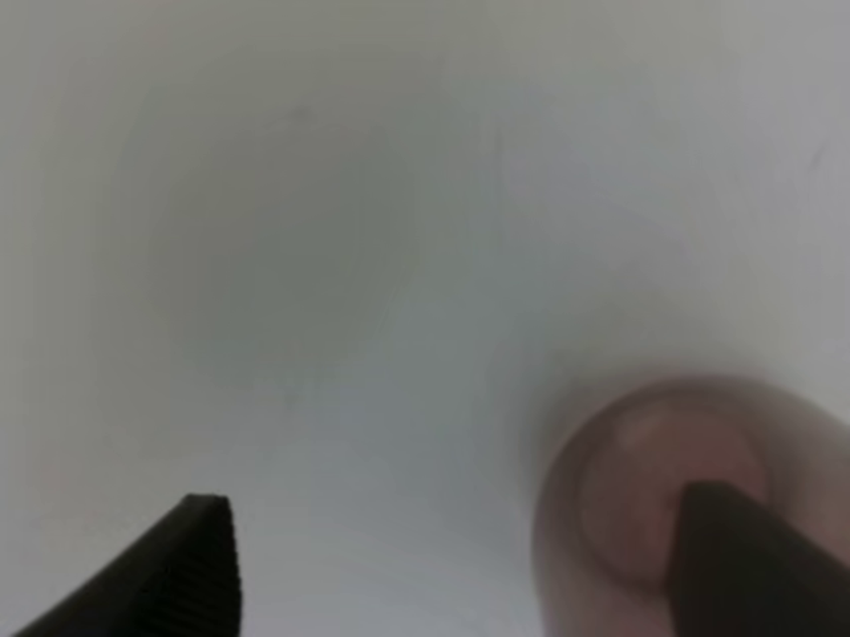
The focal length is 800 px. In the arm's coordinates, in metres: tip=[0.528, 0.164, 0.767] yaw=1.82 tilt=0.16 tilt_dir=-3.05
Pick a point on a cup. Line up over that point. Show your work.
Cup: pixel (624, 491)
Spot straight below the gripper: (444, 434)
Offset right in the picture ≈ 0.034 m
Offset up in the picture ≈ -0.010 m
Picture right, in the arm's axes = (cos(yaw), sin(yaw)) = (cos(1.82), sin(1.82)) = (-0.247, 0.969)
Picture up, in the arm's axes = (-sin(yaw), cos(yaw)) = (-0.969, -0.247)
Move = offset right · picture right + offset up · picture up = 0.034 · (-0.247, 0.969) + (-0.010) · (-0.969, -0.247) = (0.001, 0.035) m
New position = tip + move = (0.528, 0.164) + (0.001, 0.035) = (0.529, 0.199) m
Length of the move = √(0.001² + 0.035²) = 0.035 m
Lined up already (within 0.02 m)? 0.035 ≥ 0.02, so no
